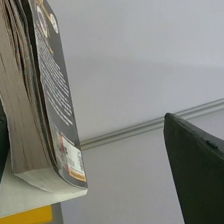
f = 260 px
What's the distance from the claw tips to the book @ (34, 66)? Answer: 4.5cm
